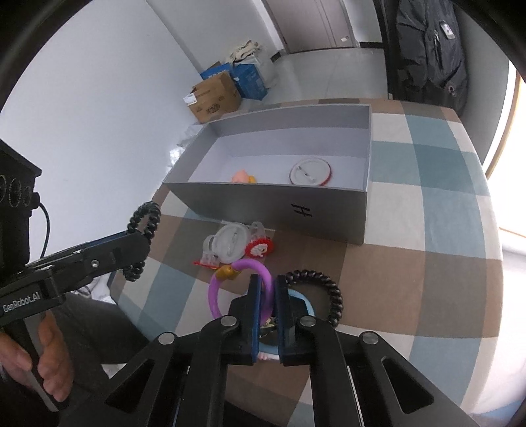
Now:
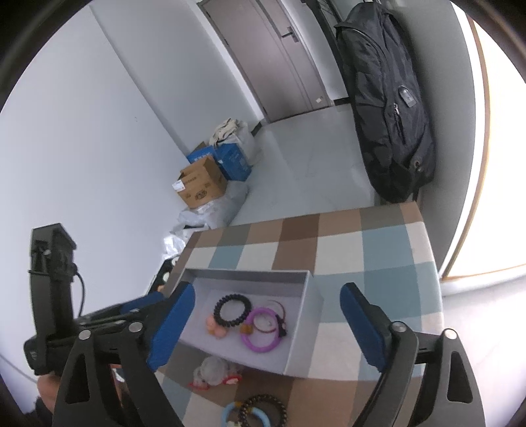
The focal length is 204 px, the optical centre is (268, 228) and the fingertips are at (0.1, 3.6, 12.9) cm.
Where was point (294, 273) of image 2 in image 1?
[355, 107]
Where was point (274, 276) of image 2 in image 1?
[328, 111]
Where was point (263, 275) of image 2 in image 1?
[314, 112]
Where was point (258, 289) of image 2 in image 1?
[300, 143]
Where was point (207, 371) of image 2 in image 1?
[222, 243]
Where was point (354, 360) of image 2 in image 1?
[417, 223]
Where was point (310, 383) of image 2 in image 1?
[368, 250]
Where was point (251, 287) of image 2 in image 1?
[291, 142]
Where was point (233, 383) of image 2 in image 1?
[260, 253]
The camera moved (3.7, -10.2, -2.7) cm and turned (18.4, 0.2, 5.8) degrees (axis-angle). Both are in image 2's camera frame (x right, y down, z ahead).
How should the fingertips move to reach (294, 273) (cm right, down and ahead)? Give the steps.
Match in image 1: (355, 107)
Lens distortion: too large to triangulate
Depth ≈ 19.0 cm
Right of the camera = (x − centre x) × depth / focal length = (294 − 268) × 19.0 / 204 = 2.4 cm
Down from the camera = (y − centre y) × depth / focal length = (273 − 228) × 19.0 / 204 = 4.2 cm
Offset = (right, down, depth) − fingertips = (2.4, 4.2, 19.0) − (0.1, 3.6, 12.9) = (2.3, 0.6, 6.1) cm
If I closed now, would that point be between the fingertips? no
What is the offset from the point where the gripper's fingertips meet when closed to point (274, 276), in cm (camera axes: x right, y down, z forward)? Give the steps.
Match in image 1: (328, 111)
Lens distortion: too large to triangulate
Depth ≈ 20.6 cm
Right of the camera = (x − centre x) × depth / focal length = (274 − 268) × 20.6 / 204 = 0.6 cm
Down from the camera = (y − centre y) × depth / focal length = (276 − 228) × 20.6 / 204 = 4.8 cm
Offset = (right, down, depth) − fingertips = (0.6, 4.8, 20.6) − (0.1, 3.6, 12.9) = (0.5, 1.2, 7.7) cm
If I closed now, would that point be between the fingertips? no
